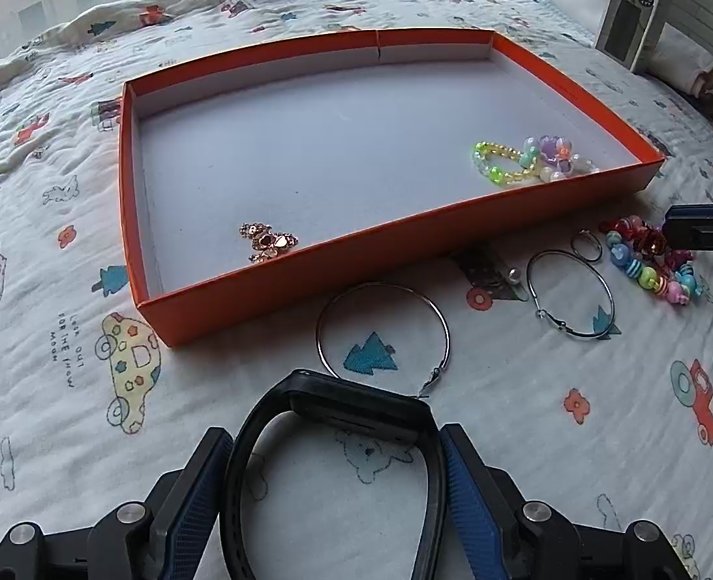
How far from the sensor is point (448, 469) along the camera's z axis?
4.15 inches

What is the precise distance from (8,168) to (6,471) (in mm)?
219

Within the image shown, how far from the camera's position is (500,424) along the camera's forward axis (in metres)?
0.129

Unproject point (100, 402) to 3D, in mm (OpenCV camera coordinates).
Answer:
(-94, 39, 121)

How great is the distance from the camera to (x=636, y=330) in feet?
0.519

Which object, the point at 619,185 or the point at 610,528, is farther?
the point at 619,185

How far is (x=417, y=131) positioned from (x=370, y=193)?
2.57 inches

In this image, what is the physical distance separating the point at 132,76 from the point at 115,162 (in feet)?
0.412

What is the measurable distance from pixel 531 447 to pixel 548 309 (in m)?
0.062

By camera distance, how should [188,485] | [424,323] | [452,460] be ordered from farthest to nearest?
[424,323] → [452,460] → [188,485]

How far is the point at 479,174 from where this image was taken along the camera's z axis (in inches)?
8.04

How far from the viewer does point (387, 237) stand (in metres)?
0.140

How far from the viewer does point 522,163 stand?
20.8cm

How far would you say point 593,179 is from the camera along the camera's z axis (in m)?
0.171

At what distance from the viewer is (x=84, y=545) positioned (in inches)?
2.29

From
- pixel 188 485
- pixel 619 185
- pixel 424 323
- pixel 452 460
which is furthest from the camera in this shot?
pixel 619 185

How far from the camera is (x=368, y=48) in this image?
265 mm

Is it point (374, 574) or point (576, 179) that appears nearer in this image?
point (374, 574)

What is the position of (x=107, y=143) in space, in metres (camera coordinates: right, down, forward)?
(-0.155, -0.098, 0.208)

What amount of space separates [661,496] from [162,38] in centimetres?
49.6

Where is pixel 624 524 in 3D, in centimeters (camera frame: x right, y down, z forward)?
(10.4, 8.4, 10.7)

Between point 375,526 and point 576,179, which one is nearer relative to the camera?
point 375,526

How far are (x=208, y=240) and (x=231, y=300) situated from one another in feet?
0.163
